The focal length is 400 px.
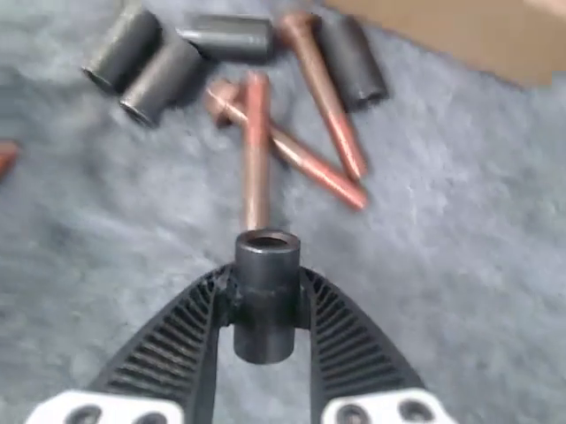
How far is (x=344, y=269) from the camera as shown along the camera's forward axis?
0.516 ft

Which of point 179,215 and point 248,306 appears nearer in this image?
point 248,306

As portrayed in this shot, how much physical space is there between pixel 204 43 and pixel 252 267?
0.350 ft

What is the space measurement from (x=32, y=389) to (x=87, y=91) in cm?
12.5

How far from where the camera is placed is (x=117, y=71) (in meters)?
0.166

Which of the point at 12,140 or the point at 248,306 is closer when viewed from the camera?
the point at 248,306

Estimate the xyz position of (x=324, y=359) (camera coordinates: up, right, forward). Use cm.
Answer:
(-3.3, 0.7, 8.9)

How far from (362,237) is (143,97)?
0.346 feet

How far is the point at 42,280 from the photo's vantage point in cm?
16.1

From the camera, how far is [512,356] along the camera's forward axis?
14.9cm

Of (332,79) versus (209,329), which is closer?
(209,329)

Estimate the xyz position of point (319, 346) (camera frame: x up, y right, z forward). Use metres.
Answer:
(-0.032, 0.007, 0.094)

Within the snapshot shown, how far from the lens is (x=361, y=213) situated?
16.1cm

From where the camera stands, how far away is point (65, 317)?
6.21 inches

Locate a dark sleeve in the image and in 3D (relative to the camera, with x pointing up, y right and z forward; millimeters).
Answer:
(266, 330), at (-33, -7, 112)

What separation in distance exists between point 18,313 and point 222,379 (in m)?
0.086

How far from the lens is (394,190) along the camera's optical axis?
0.162 metres

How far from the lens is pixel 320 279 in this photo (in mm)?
119
